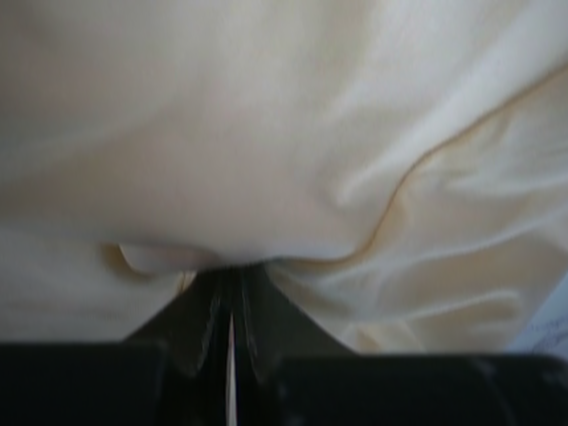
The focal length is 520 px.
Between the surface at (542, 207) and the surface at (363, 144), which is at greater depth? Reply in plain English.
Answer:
Depth comparison of the surface at (542, 207) and the surface at (363, 144): the farther is the surface at (542, 207).
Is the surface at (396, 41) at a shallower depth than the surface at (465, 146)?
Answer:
yes
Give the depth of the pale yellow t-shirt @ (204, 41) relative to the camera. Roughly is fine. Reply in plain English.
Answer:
As far as I can tell, the pale yellow t-shirt @ (204, 41) is 0.10 m from the camera.
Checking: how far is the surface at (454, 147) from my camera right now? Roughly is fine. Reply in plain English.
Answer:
From where the picture was taken, the surface at (454, 147) is about 0.13 m away.
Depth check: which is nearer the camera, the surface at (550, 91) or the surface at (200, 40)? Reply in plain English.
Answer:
From the camera's viewpoint, the closer of the surface at (550, 91) and the surface at (200, 40) is the surface at (200, 40).
